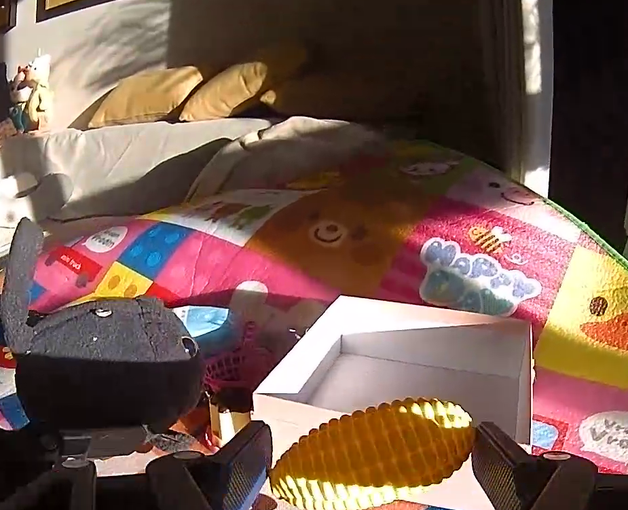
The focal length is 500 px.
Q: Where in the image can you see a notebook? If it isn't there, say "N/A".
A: N/A
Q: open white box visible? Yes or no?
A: Yes
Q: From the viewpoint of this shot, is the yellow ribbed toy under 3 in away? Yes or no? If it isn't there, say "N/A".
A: No
